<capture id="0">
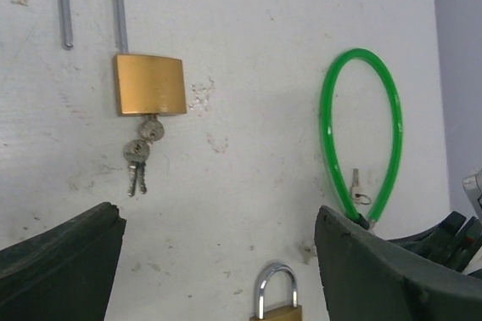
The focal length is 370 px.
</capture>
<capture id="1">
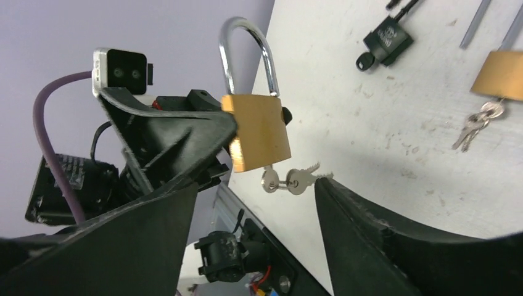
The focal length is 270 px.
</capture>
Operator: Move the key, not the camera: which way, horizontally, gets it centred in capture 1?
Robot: Left
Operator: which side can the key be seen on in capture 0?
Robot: Left
